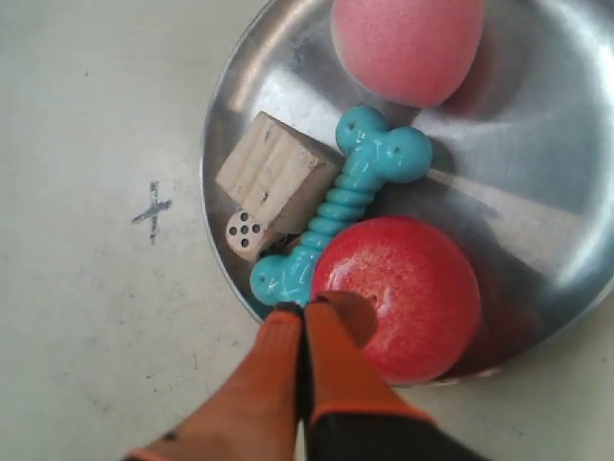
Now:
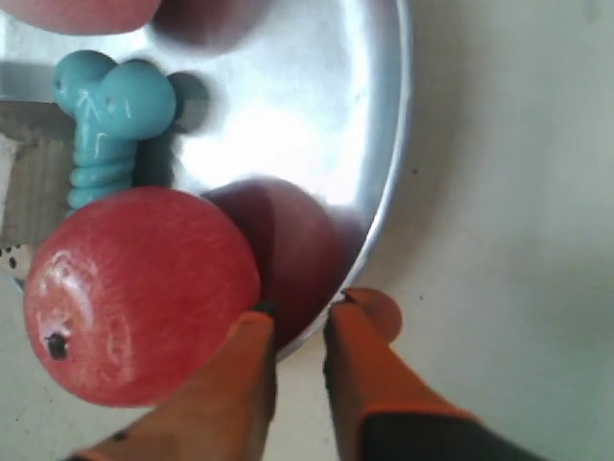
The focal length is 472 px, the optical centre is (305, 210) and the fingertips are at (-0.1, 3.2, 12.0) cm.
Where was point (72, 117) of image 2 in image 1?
[345, 152]
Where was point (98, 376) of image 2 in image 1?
[391, 344]
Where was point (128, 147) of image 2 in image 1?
[380, 184]
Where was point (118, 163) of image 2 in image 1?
[368, 194]
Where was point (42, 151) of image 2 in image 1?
[325, 169]
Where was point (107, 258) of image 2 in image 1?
[420, 262]
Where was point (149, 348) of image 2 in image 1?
[435, 335]
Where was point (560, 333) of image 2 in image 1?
out of view
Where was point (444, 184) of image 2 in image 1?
out of view
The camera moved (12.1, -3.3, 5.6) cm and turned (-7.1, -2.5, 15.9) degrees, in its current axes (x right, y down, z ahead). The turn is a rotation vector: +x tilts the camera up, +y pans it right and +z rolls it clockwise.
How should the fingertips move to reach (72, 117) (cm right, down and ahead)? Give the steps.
Same point in image 1: (345, 152)
Lens distortion: small
Without the rotation = (345, 152) rotated by (7.1, 2.5, -15.9) degrees = (341, 80)
Disparity in x = 341 - 72 = 269 px
Pixels from centre = 341 - 305 = 36 px
Depth = (focal length * move right - pixels from centre * move ahead) / disparity = (472 * 12.1 - 36 * 5.6) / 269 = (5711.2 - 201.6) / 269 = 5509.6 / 269 = 20.5 cm
Right of the camera = (x - centre x) * depth / focal length = (72 - 305) * 20.5 / 472 = -10.1 cm
Down from the camera = (y - centre y) * depth / focal length = (117 - 210) * 20.5 / 472 = -4.0 cm
Offset = (right, down, depth) - fingertips = (-10.1, -4.0, 20.5) - (-0.1, 3.2, 12.0) = (-10.0, -7.2, 8.5) cm
Between the fingers? no
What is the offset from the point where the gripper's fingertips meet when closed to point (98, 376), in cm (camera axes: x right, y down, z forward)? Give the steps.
Same point in image 1: (391, 344)
Lens distortion: small
Without the rotation = (391, 344) rotated by (7.1, 2.5, -15.9) degrees = (435, 254)
Disparity in x = 435 - 98 = 337 px
Pixels from centre = 435 - 305 = 130 px
Depth = (focal length * move right - pixels from centre * move ahead) / disparity = (472 * 12.1 - 130 * 5.6) / 337 = (5711.2 - 728) / 337 = 4983.2 / 337 = 14.8 cm
Right of the camera = (x - centre x) * depth / focal length = (98 - 305) * 14.8 / 472 = -6.5 cm
Down from the camera = (y - centre y) * depth / focal length = (376 - 210) * 14.8 / 472 = 5.2 cm
Offset = (right, down, depth) - fingertips = (-6.5, 5.2, 14.8) - (-0.1, 3.2, 12.0) = (-6.4, 2.0, 2.8) cm
Between the fingers? no
